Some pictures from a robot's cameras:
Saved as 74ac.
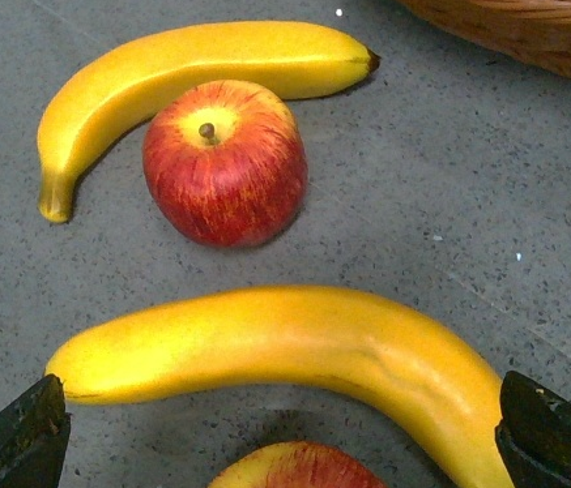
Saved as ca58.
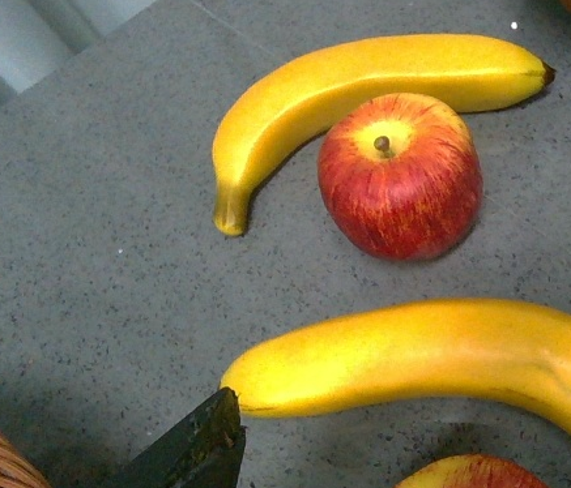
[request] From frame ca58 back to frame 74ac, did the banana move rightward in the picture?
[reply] no
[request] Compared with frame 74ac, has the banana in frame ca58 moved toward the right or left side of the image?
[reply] right
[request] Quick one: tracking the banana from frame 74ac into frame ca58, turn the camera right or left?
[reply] right
